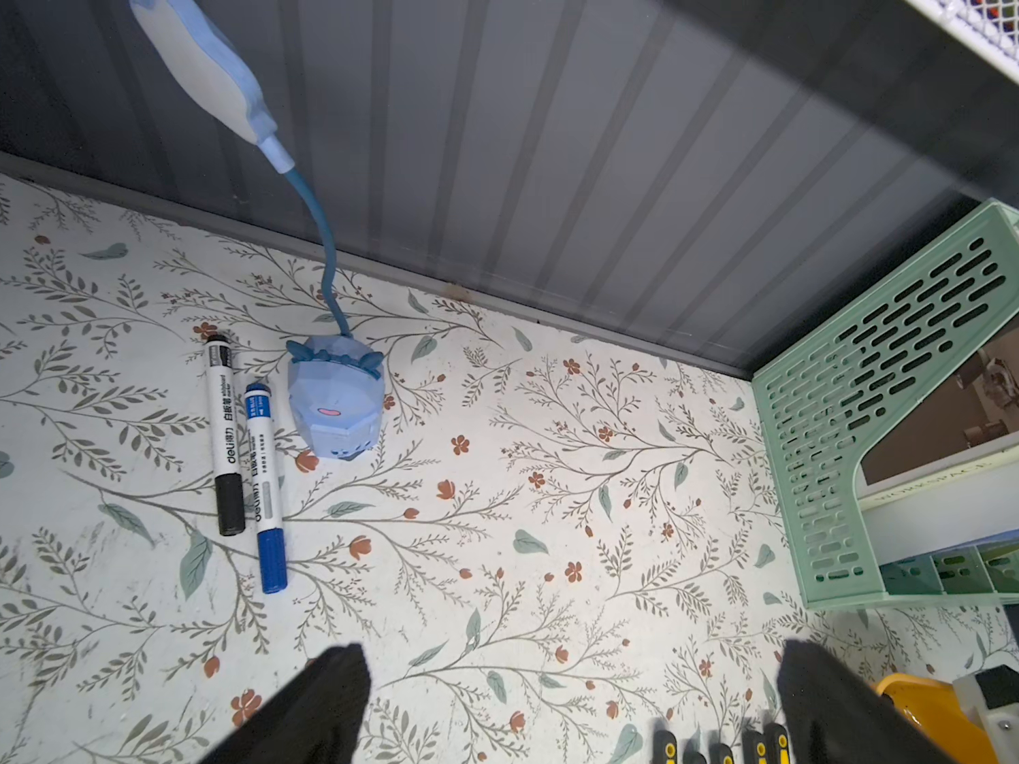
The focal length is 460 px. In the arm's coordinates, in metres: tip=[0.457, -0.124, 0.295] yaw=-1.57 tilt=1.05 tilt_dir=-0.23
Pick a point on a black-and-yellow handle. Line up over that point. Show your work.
Black-and-yellow handle: pixel (665, 743)
Spot straight below the gripper: (417, 688)
Error right in the picture ≈ 0.187 m
Error up in the picture ≈ -0.033 m
Picture right, in the arm's axes = (cos(yaw), sin(yaw)) = (cos(-1.57), sin(-1.57)) = (0.001, -1.000)
Picture up, in the arm's axes = (-sin(yaw), cos(yaw)) = (1.000, 0.001)
Move = error right × picture right + error up × picture up = 0.187 × (0.001, -1.000) + (-0.033) × (1.000, 0.001) = (-0.033, -0.187) m
New position = tip + move = (0.457, -0.124) + (-0.033, -0.187) = (0.424, -0.311) m
Distance to move = √((-0.033)² + (-0.187)²) = 0.190 m
Lined up before the move (within 0.02 m)? 0.190 ≥ 0.02, so no
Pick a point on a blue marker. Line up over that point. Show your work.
Blue marker: pixel (256, 395)
Spot straight below the gripper: (417, 688)
Error right in the picture ≈ -0.145 m
Error up in the picture ≈ 0.172 m
Picture right, in the arm's axes = (cos(yaw), sin(yaw)) = (cos(-1.57), sin(-1.57)) = (0.001, -1.000)
Picture up, in the arm's axes = (-sin(yaw), cos(yaw)) = (1.000, 0.001)
Move = error right × picture right + error up × picture up = -0.145 × (0.001, -1.000) + 0.172 × (1.000, 0.001) = (0.172, 0.145) m
New position = tip + move = (0.457, -0.124) + (0.172, 0.145) = (0.629, 0.021) m
Distance to move = √(0.172² + 0.145²) = 0.225 m
Lined up before the move (within 0.02 m)? 0.225 ≥ 0.02, so no
